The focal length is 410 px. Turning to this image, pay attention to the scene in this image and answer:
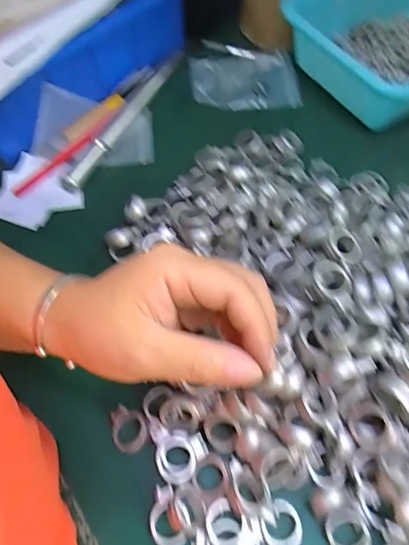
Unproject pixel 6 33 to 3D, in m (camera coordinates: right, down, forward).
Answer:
(-0.190, -0.230, 0.389)

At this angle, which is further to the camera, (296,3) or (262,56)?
(262,56)

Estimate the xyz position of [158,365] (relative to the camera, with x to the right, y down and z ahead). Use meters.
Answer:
(-0.021, 0.043, 0.186)

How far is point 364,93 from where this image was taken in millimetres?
406

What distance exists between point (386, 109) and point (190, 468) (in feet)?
1.241

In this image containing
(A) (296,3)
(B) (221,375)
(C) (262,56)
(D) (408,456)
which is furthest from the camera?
(C) (262,56)

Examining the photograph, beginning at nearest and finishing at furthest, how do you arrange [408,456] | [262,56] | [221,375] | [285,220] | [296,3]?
[221,375] < [408,456] < [285,220] < [296,3] < [262,56]

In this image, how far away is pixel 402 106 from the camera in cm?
40.4

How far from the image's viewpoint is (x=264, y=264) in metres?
0.319

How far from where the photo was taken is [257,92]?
1.508ft

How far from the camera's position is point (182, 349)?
0.186m

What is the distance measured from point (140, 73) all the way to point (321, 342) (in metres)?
0.370

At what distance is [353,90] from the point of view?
1.352 feet

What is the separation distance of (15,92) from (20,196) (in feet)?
0.318

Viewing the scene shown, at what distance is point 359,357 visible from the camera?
0.828ft

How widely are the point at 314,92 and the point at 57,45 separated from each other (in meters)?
0.274

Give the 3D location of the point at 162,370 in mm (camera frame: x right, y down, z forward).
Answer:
(-19, 45, 187)

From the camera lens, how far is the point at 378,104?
40.6 centimetres

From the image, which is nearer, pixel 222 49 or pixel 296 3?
pixel 296 3

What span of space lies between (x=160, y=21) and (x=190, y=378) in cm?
41.7

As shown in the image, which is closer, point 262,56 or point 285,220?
point 285,220

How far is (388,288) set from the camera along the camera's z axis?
26.7cm

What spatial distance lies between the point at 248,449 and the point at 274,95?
0.373 meters
